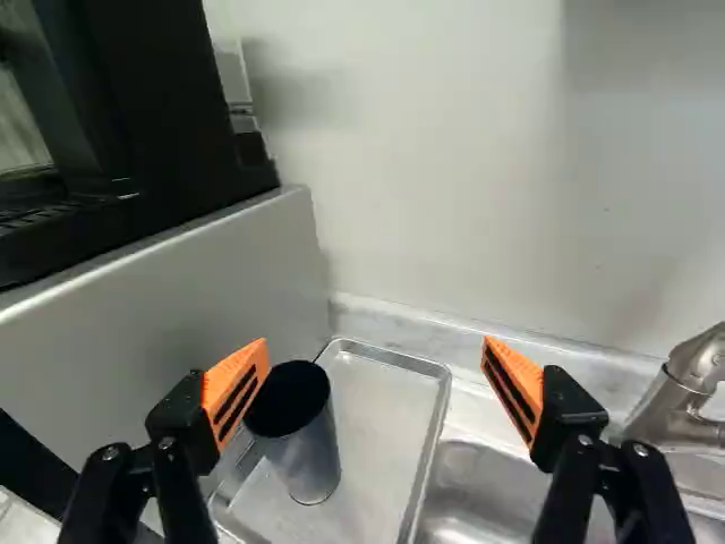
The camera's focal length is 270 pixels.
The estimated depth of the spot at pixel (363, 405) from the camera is 45.3 cm.
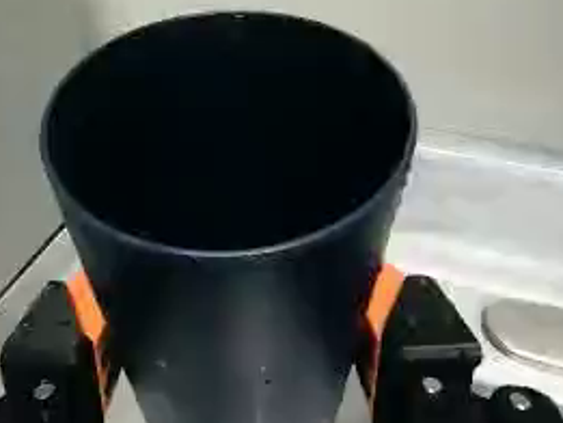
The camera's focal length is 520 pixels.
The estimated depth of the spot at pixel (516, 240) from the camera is 46.0 cm.
